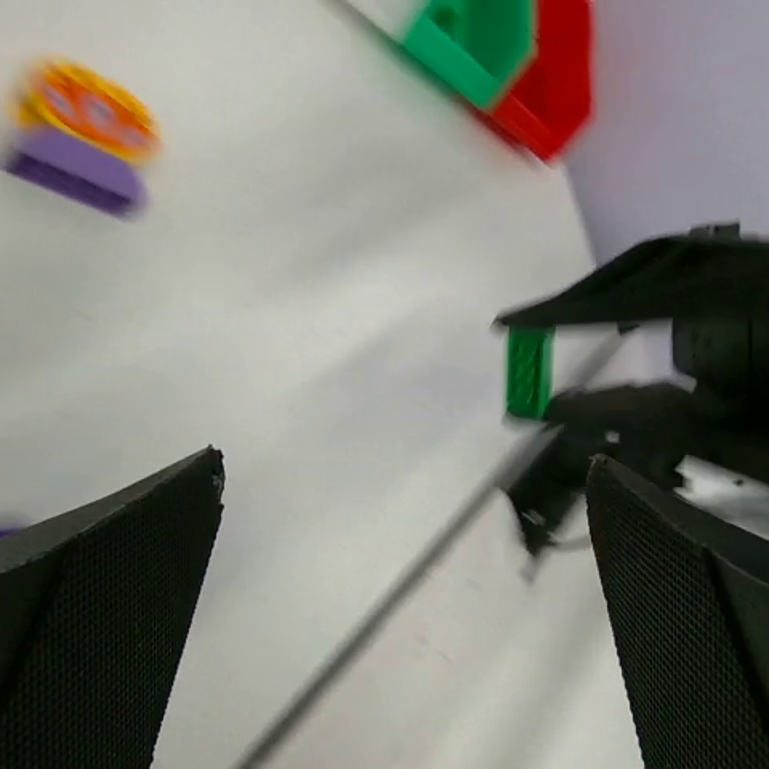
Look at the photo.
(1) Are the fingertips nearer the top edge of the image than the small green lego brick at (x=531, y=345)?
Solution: No.
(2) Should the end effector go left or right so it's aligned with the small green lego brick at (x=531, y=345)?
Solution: Confirmed: right.
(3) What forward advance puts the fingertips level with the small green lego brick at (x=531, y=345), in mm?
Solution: Around 92 mm to go.
